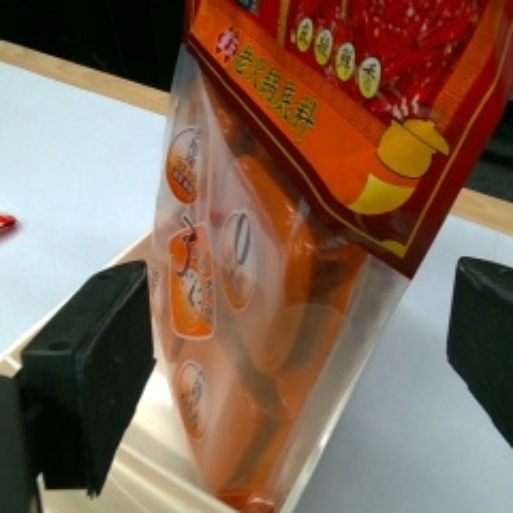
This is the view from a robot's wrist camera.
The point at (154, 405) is 0.00 m above the tabletop.
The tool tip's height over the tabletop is 0.15 m.
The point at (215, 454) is 0.05 m above the tabletop.
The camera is 0.24 m above the tabletop.
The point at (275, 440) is 0.07 m above the tabletop.
